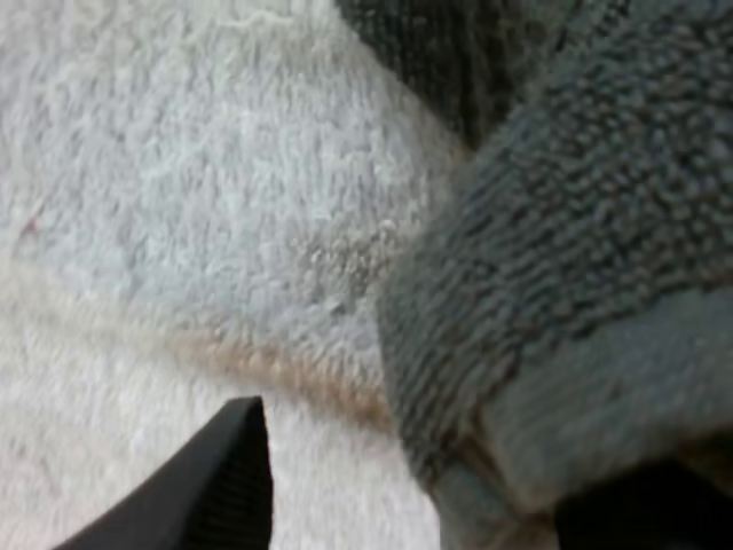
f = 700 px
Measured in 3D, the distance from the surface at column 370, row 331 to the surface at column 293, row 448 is 35 mm.
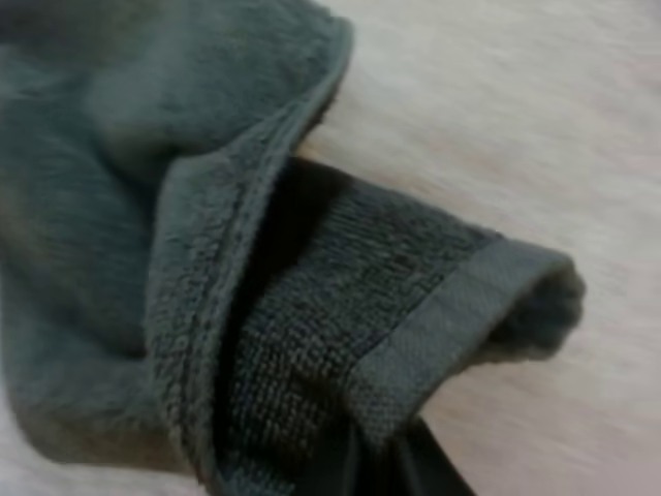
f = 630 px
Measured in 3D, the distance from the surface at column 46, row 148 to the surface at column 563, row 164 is 224 mm.
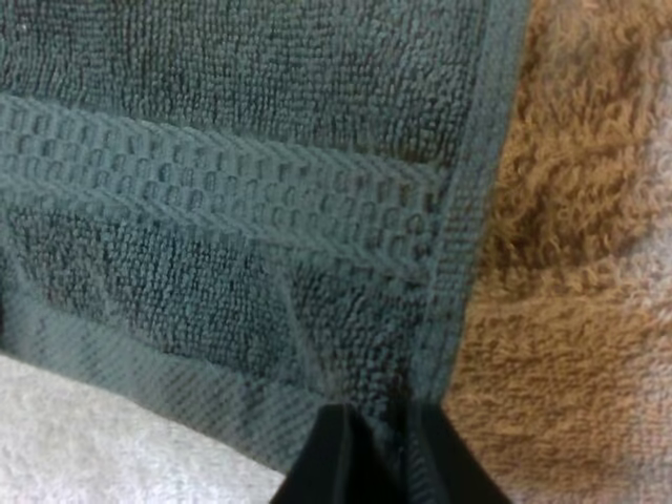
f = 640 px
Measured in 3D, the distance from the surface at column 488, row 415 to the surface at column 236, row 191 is 82 mm.
